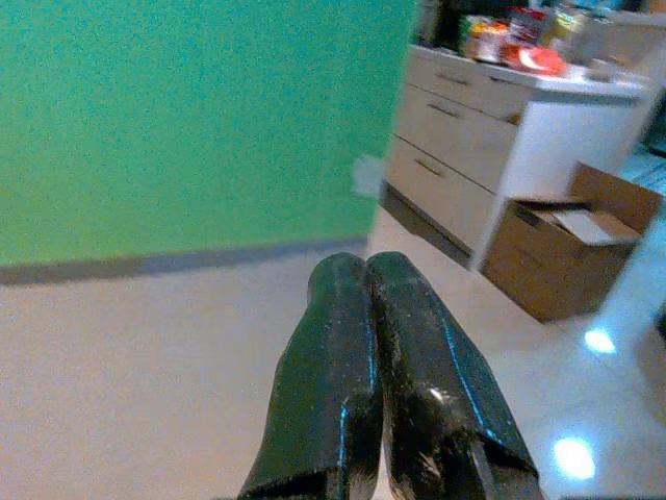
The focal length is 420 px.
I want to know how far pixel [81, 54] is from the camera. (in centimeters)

approx. 30.8 cm

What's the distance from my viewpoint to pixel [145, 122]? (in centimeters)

approx. 34.6 cm

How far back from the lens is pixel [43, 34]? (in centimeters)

approx. 29.5 cm

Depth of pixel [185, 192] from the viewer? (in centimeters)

approx. 38.9 cm

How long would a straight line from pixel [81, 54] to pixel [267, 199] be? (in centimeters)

approx. 19.2 cm

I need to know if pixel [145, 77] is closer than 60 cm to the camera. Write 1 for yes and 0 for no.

1

